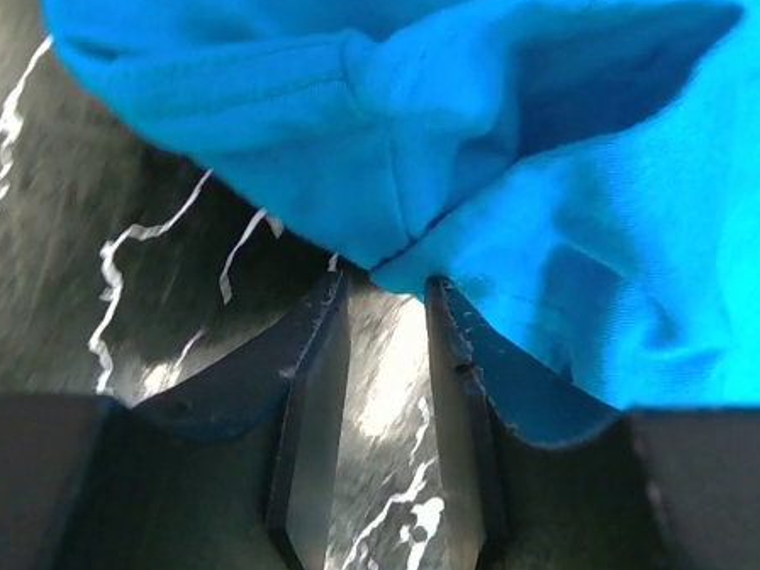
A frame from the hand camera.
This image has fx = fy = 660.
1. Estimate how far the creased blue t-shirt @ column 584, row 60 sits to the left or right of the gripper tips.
right by 1.7 in
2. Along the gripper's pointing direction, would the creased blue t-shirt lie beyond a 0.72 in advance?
yep
